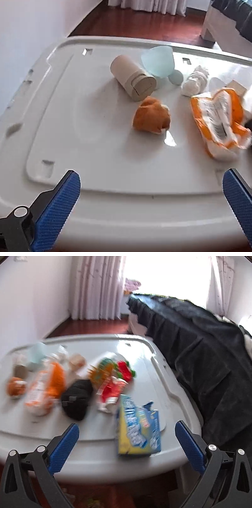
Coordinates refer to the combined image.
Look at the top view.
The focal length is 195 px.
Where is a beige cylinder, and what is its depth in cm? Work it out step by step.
Position in the image: (134, 77)
Edges: (121, 85), (143, 68)
Span in the image = sqrt((143 - 121)^2 + (85 - 68)^2) = 28 px
Physical span ≈ 4.4 cm
Distance = focal length * physical span / span in the image = 195 * 4.4 / 28 = 30.6 cm
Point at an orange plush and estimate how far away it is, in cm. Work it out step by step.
Position in the image: (151, 118)
Edges: (135, 112), (170, 118)
Span in the image = sqrt((170 - 135)^2 + (118 - 112)^2) = 36 px
Physical span ≈ 4.7 cm
Distance = focal length * physical span / span in the image = 195 * 4.7 / 36 = 25.5 cm
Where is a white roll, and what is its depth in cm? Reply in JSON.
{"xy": [194, 80], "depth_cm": 32.3}
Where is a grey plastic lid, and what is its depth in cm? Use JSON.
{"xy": [94, 156], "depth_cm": 23.2}
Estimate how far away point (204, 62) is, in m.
0.440
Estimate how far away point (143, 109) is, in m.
0.257
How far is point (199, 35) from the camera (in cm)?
152.7
